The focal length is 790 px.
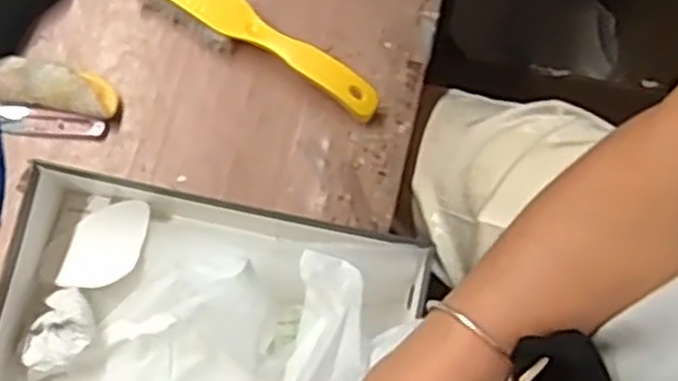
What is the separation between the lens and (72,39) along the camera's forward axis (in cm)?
66.7

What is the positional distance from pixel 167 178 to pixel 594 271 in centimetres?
38.4

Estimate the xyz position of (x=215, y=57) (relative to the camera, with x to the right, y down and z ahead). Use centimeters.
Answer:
(-10.8, -11.5, 67.3)

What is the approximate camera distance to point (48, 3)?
671 millimetres

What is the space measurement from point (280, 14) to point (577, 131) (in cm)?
26.5

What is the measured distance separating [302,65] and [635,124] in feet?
1.05

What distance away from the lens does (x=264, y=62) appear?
2.190 ft

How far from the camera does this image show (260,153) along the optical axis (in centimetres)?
66.0

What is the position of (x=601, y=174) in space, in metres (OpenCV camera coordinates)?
(0.116, -0.007, 0.374)

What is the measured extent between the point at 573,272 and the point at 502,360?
0.05 m

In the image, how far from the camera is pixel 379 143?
66.8 centimetres

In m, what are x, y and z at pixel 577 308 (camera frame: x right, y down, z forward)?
(0.106, 0.054, 0.374)

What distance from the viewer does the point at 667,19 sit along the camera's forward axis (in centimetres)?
129.8

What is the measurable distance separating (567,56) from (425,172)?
78.5 centimetres

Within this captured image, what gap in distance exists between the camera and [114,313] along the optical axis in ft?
1.92

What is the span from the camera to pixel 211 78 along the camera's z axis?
2.198ft

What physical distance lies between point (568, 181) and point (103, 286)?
35.5cm

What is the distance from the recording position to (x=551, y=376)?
1.167ft
